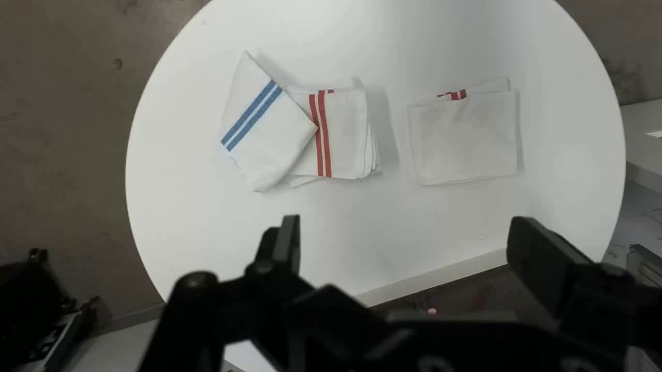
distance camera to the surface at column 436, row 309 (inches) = 25.0
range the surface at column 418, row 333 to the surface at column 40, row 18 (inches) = 68.2
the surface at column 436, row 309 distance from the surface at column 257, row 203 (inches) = 14.4
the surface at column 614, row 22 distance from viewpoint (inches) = 53.2
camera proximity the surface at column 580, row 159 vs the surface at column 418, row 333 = surface at column 418, row 333
